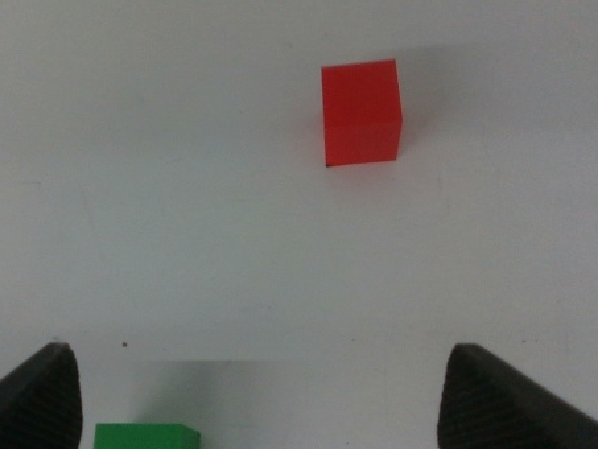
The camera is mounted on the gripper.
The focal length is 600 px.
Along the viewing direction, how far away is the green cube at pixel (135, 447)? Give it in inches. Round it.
~13 inches
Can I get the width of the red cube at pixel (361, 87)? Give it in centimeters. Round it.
~5 centimeters
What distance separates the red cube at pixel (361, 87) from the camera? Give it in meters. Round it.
~0.40 meters
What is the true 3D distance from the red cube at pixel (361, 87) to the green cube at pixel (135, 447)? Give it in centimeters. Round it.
~27 centimeters
